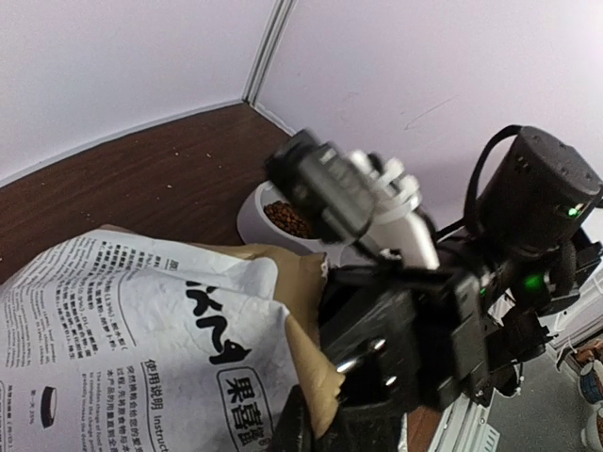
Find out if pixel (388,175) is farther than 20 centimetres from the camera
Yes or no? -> No
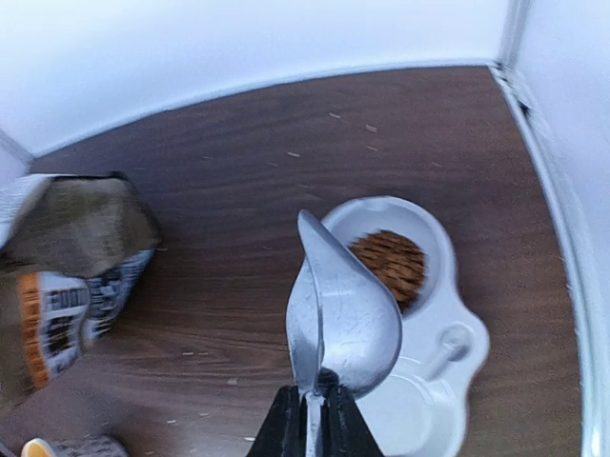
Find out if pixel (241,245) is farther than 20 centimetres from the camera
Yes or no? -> Yes
